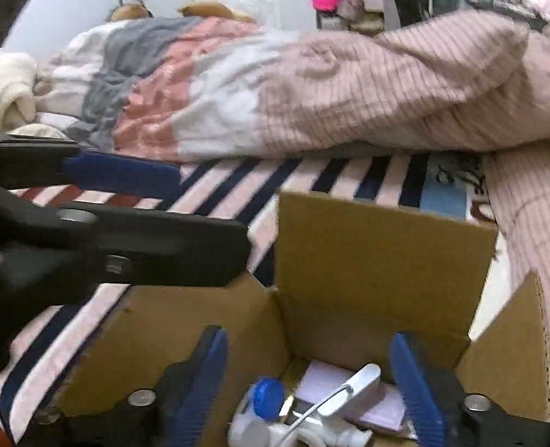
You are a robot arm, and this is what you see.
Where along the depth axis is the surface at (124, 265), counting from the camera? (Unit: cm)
7.1 cm, roughly.
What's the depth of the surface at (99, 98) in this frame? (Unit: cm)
Approximately 66.9 cm.
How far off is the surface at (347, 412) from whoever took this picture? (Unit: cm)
Roughly 21.7 cm.
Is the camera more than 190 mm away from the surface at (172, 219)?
nope
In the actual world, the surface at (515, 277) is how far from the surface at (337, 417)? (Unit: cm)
Best guess: 25.4 cm.
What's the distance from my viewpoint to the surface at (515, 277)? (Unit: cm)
Close to 30.4 cm.
